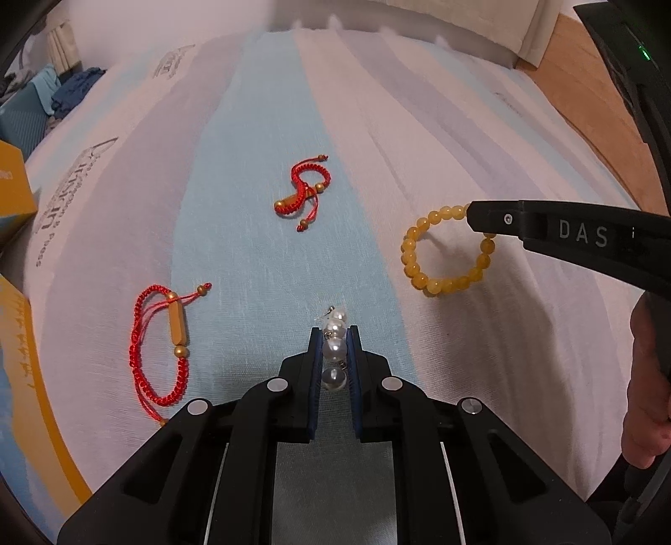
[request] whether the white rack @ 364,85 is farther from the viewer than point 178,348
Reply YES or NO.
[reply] not in view
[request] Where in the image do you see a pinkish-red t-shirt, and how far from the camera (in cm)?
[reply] not in this picture
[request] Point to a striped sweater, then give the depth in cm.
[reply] not in frame
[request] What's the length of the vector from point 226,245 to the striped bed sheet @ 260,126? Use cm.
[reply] 18 cm
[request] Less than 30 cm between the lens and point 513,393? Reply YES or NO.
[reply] YES
